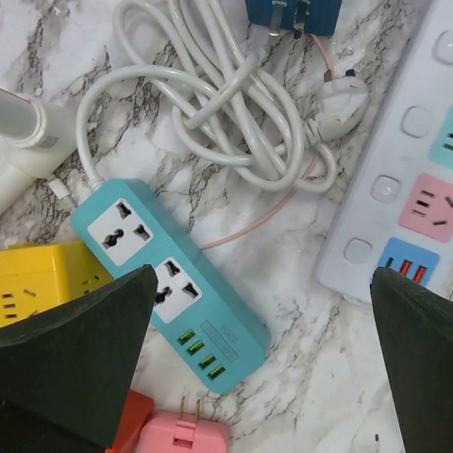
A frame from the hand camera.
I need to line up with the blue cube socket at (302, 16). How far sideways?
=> right: 0.019 metres
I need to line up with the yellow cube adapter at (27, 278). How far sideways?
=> left: 0.146 metres
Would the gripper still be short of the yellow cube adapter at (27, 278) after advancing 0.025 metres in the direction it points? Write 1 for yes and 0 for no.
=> 1
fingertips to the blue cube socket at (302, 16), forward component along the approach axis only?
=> 0.158 metres
